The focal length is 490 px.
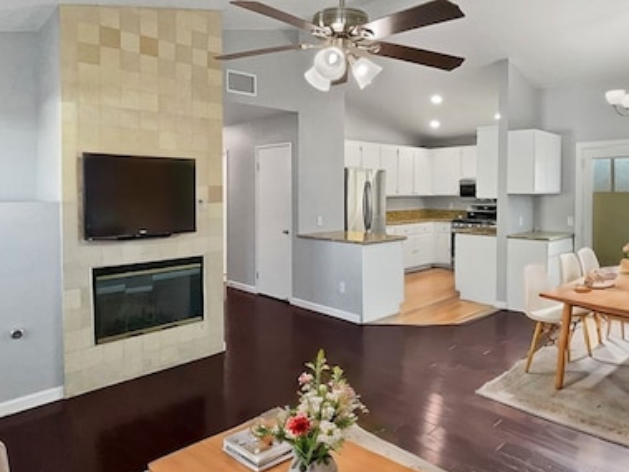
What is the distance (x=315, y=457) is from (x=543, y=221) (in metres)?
5.98

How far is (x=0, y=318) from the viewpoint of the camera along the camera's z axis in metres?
3.34

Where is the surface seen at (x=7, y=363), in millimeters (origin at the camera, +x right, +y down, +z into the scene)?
(-2098, 874, 3371)

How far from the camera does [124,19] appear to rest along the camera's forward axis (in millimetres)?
3769

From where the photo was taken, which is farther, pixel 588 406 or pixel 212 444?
pixel 588 406

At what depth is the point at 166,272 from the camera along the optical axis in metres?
4.16

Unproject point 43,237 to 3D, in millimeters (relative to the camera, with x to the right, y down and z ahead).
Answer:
(-1915, 14, 3496)

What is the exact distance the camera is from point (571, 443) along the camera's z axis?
9.49ft

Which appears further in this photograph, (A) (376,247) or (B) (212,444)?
(A) (376,247)

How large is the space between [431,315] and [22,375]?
4159 mm

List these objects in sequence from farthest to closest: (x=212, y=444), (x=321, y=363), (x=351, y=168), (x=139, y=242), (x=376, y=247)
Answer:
(x=351, y=168), (x=376, y=247), (x=139, y=242), (x=212, y=444), (x=321, y=363)

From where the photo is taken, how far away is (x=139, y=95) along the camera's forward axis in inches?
153

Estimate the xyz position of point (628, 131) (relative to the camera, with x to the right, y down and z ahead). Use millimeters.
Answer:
(3687, -1221, 5774)

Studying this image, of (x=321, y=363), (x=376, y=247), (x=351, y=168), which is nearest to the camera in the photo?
(x=321, y=363)

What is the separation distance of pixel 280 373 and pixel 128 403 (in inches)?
47.0

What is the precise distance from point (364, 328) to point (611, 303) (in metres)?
2.52

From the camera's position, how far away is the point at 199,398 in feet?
11.8

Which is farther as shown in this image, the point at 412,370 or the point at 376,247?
the point at 376,247

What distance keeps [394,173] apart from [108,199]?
563 centimetres

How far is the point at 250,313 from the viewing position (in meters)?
5.97

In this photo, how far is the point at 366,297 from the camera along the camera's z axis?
5.51 meters

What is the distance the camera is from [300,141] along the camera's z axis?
5.98 m

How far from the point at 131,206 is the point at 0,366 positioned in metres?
1.41
